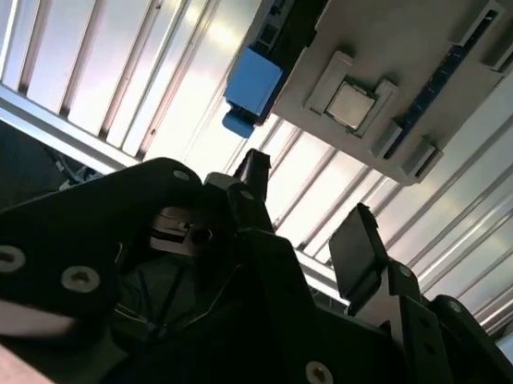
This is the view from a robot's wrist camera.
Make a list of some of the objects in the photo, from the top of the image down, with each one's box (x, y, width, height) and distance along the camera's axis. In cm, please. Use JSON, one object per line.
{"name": "blue plastic block", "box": [225, 48, 58, 67], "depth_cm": 17.8}
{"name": "silver square chip", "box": [326, 82, 49, 47], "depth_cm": 32.3}
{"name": "blue plastic block", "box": [222, 112, 32, 26], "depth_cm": 18.6}

